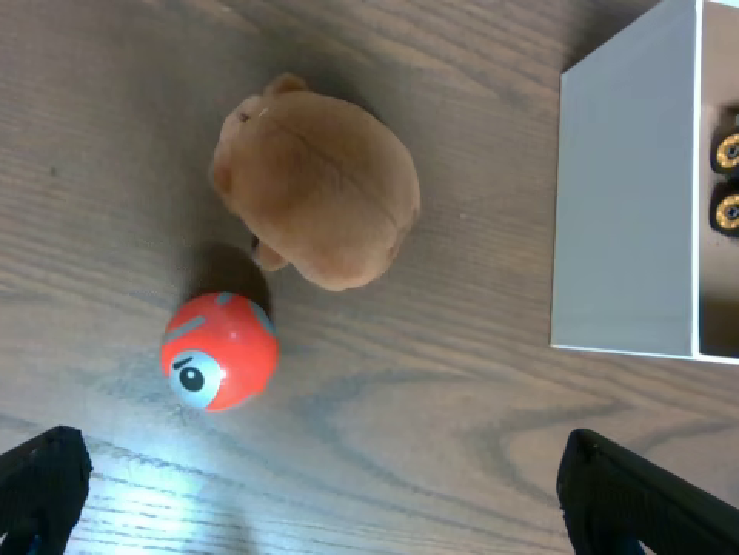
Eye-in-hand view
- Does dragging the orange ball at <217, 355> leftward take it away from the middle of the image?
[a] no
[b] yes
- b
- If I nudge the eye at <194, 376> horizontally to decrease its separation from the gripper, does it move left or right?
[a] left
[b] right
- b
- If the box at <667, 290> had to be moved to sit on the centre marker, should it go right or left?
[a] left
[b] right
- a
